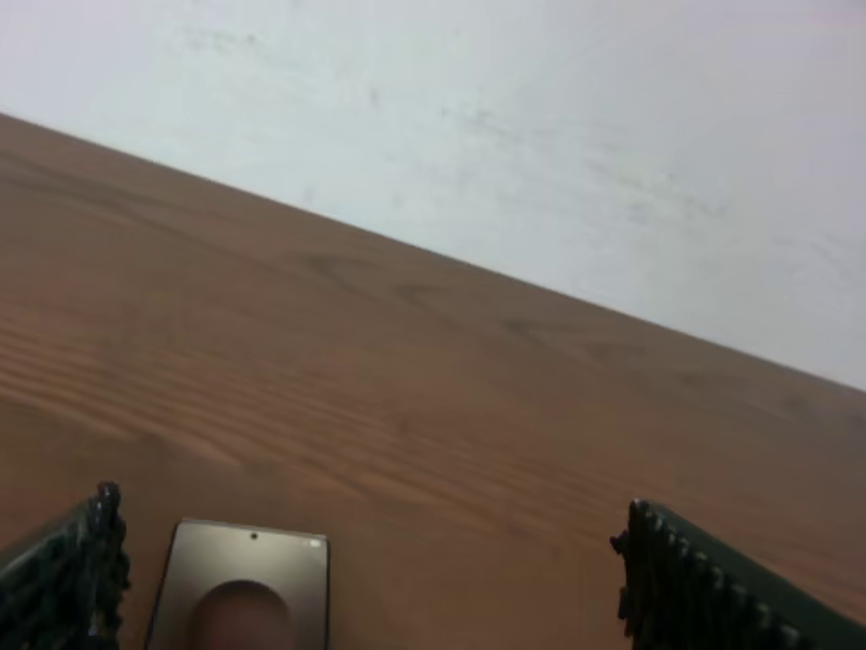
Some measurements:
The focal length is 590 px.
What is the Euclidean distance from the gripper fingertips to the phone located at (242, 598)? It's 0.200 meters.
